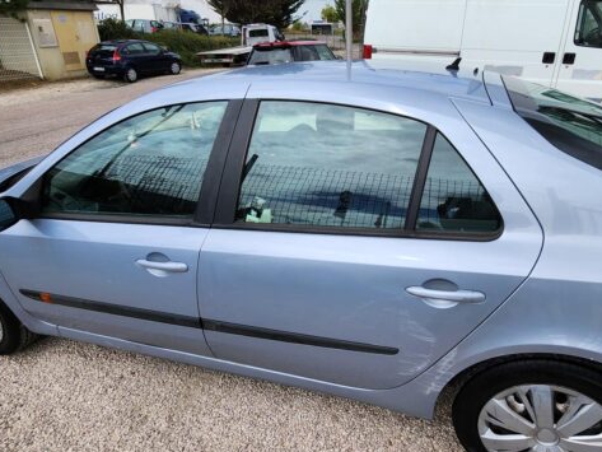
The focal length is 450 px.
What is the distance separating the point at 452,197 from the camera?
1.51 meters

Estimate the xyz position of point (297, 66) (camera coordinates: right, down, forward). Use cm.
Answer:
(0, -80, 223)

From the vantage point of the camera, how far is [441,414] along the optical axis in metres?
2.13

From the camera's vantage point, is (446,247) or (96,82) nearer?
(446,247)

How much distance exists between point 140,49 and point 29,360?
1659 centimetres

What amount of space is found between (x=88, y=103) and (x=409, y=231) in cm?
1268

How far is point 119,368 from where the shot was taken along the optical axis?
8.67 ft

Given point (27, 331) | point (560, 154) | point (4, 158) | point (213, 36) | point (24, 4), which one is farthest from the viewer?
point (213, 36)

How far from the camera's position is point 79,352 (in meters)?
2.80

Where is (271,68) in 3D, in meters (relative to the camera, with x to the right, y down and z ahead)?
(-0.13, -0.77, 2.20)

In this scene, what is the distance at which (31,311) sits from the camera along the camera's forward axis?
2482mm

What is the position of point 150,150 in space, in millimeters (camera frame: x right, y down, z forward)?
(-654, -340, 2092)

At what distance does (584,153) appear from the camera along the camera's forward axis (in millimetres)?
1419

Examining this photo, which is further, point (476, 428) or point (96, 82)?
point (96, 82)

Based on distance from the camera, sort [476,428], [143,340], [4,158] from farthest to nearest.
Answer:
1. [4,158]
2. [143,340]
3. [476,428]

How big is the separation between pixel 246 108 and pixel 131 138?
0.61 metres

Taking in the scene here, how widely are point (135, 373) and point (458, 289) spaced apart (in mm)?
1913

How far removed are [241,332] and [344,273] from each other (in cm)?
59

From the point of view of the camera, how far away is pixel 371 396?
1862 mm

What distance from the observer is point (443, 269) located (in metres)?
1.46

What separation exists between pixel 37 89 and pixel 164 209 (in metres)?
15.9

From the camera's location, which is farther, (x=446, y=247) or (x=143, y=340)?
(x=143, y=340)

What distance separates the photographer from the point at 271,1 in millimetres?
31294
